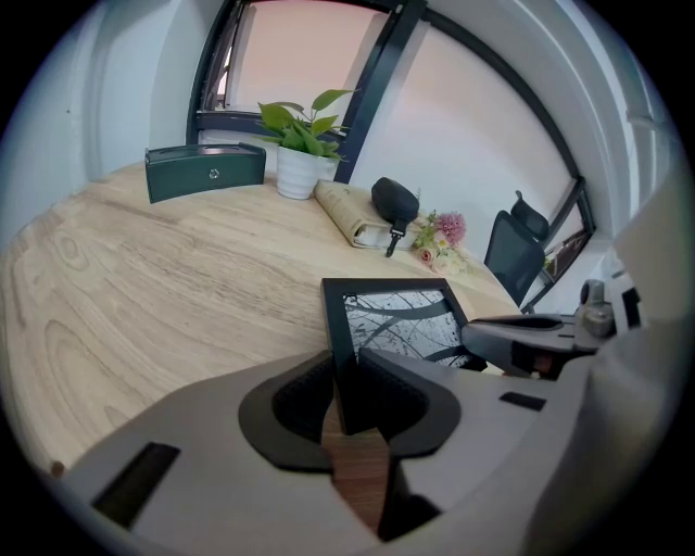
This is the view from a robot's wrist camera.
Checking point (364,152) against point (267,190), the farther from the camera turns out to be point (364,152).
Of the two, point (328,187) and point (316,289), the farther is point (328,187).
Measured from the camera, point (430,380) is 6.8 cm away.
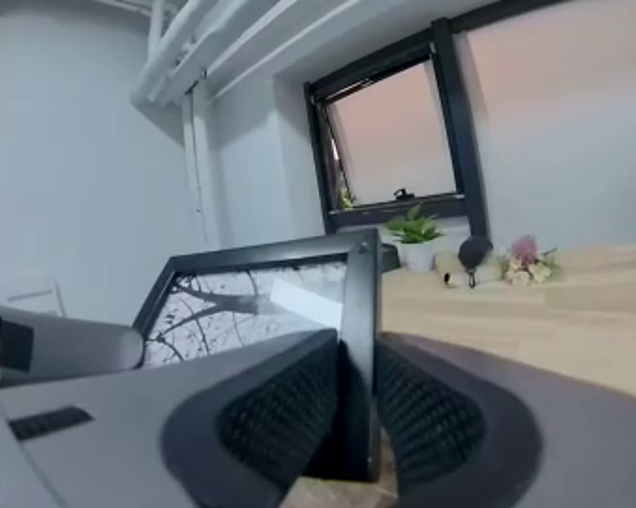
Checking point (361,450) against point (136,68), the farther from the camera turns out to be point (136,68).
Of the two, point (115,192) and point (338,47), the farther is point (115,192).
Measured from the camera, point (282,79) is 146.2 cm away.
